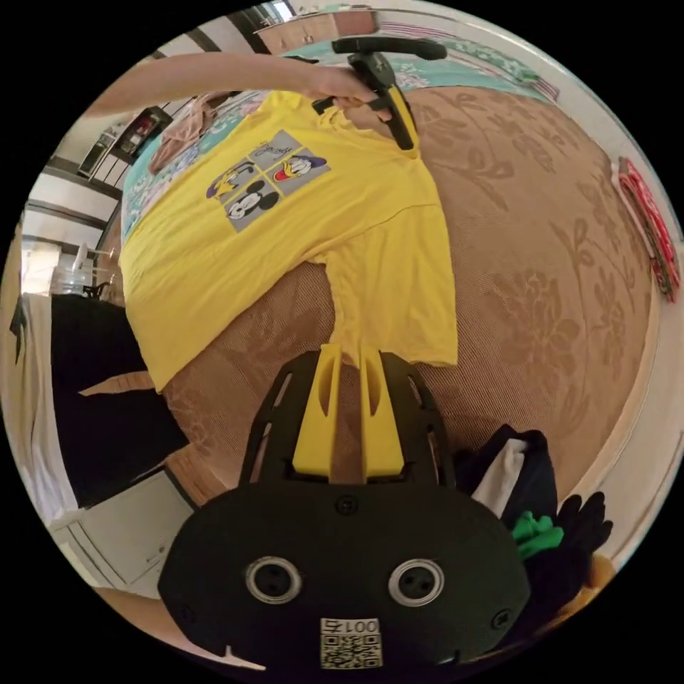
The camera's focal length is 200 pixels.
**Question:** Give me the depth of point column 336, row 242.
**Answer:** Looking through the camera, point column 336, row 242 is about 24.7 cm away.

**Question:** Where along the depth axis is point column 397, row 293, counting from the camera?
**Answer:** Relative to the camera, point column 397, row 293 sits at a depth of 23.7 cm.

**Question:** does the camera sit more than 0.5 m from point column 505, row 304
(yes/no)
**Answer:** no

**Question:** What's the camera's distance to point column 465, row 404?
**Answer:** Point column 465, row 404 has a depth from the camera of 23.4 cm.

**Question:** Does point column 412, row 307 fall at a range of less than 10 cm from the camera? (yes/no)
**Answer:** no

